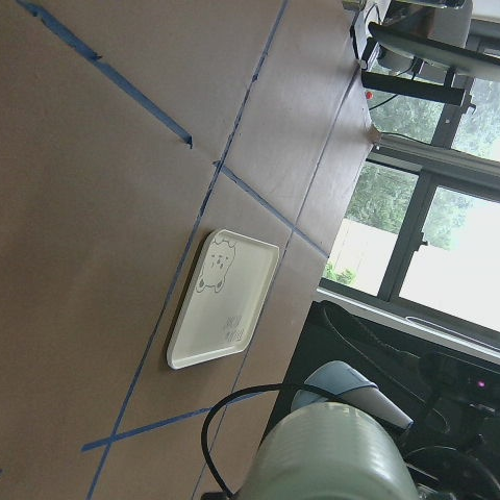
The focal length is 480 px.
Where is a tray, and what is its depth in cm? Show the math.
Pixel: (235, 266)
Opposite edges: (203, 361), (246, 236)
Size in the image = √((246 - 203)² + (361 - 236)²) = 132 px
Physical size ≈ 22.3 cm
Depth = focal length · physical size / size in the image = 480 · 22.3 / 132 = 81.1 cm
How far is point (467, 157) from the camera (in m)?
1.399
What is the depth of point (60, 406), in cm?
52.6
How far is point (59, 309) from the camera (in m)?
0.477
